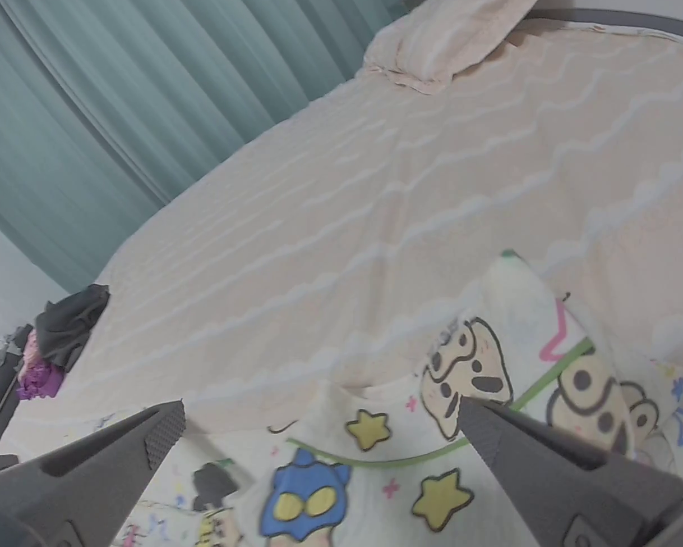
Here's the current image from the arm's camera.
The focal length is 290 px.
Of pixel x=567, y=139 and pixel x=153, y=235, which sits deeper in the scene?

It would be pixel x=153, y=235.

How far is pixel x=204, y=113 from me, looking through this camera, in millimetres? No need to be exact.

About 1243 mm.

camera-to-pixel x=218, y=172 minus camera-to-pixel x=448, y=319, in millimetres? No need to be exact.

About 848 mm.

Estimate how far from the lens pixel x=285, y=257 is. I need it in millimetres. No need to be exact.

311 mm from the camera.

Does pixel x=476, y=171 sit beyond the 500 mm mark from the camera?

nope

